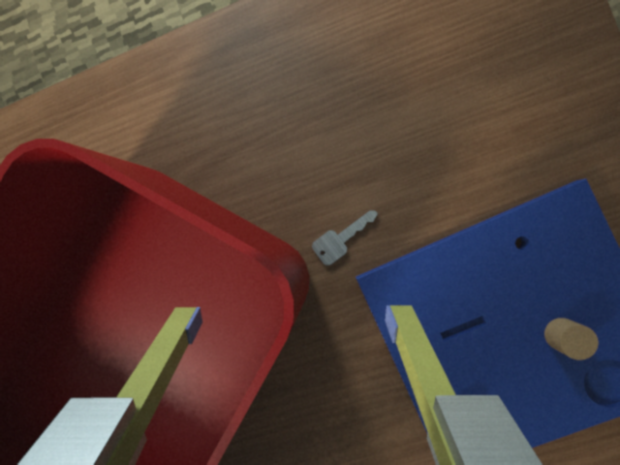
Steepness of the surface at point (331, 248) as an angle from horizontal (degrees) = 0
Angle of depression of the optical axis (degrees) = 84
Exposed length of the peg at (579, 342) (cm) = 1.5
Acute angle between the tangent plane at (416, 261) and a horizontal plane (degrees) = 0
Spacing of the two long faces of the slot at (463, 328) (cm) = 0.7
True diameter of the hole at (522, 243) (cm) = 0.9
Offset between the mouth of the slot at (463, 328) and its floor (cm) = 0.4
